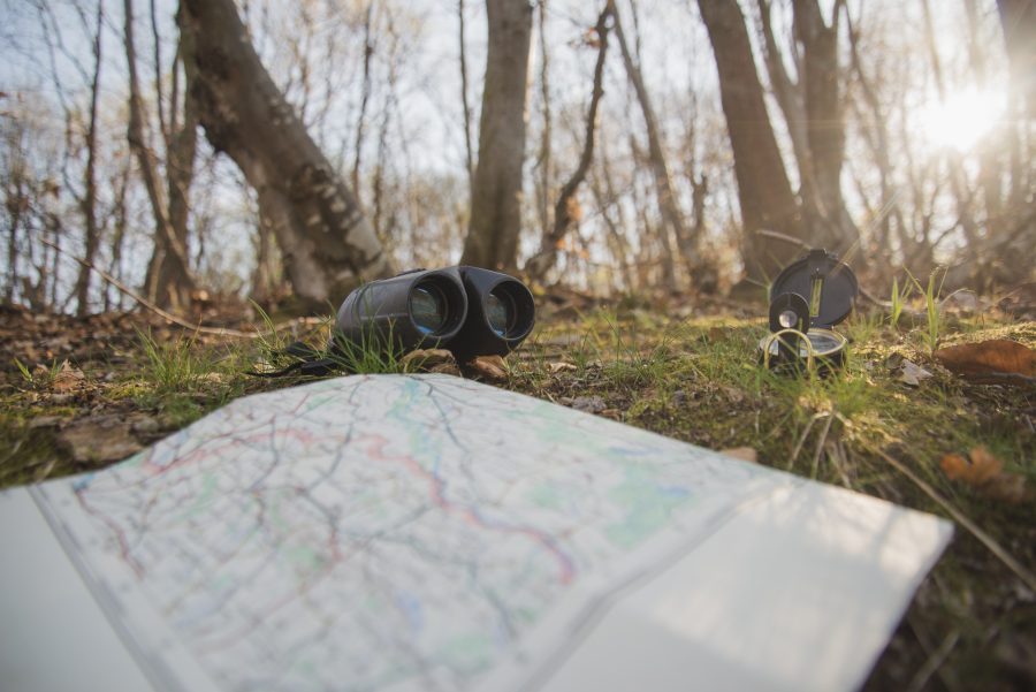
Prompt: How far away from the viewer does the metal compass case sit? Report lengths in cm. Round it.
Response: 46 centimeters

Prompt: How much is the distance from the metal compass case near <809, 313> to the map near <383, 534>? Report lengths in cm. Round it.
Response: 34 centimeters

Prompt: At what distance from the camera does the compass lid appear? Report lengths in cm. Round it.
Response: 52 centimeters

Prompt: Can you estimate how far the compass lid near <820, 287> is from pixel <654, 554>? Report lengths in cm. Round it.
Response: 34 centimeters

